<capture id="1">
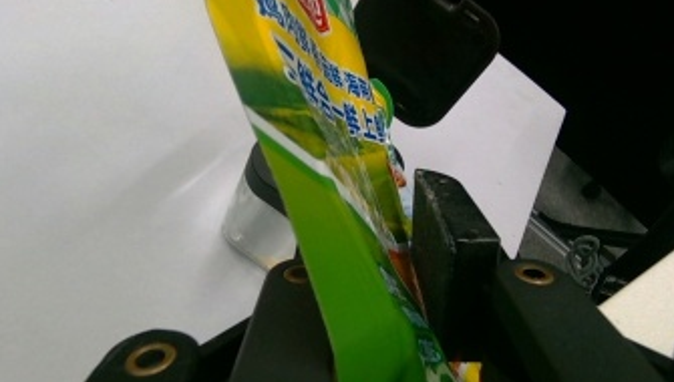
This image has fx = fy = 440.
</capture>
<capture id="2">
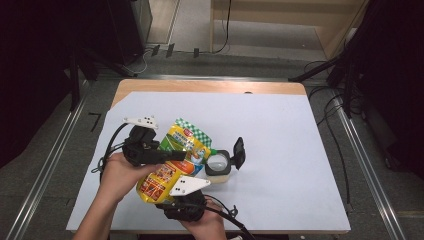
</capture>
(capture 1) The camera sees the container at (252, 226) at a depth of 24 cm.
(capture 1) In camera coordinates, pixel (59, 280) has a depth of 23 cm.
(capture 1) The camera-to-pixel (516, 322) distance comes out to 7 cm.
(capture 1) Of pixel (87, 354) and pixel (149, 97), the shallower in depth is pixel (87, 354).
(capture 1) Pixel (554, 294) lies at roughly 7 cm from the camera.
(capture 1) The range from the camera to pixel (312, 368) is 6 cm.
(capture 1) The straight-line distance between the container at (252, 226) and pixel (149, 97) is 13 cm.
